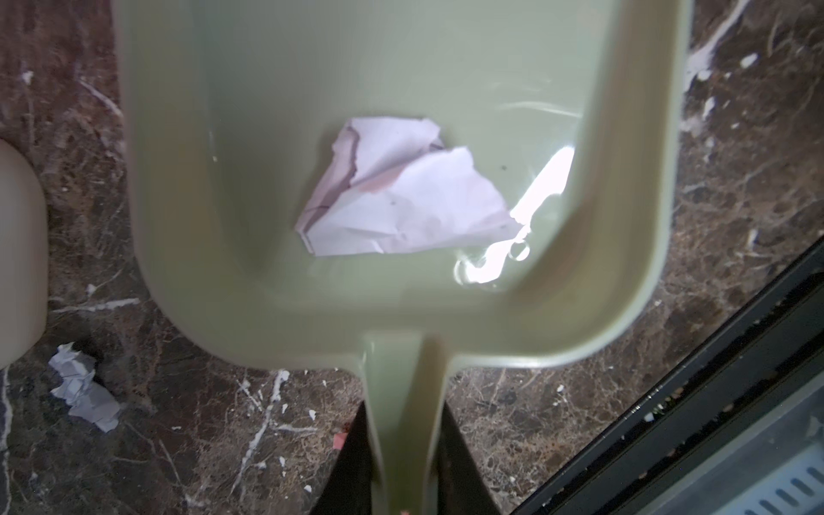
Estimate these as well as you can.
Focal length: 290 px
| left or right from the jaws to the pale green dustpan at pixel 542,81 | right |
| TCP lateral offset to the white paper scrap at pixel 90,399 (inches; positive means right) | -10.0 |
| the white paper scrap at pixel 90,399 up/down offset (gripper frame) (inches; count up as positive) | -4.7 |
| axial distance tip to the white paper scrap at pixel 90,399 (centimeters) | 10.0 |
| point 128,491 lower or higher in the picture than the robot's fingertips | lower |
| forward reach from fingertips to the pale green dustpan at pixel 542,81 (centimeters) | 2.1 |
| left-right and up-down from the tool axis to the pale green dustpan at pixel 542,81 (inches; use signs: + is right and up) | 1.4, 3.6 |
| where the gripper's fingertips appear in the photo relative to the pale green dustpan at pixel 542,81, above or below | below |
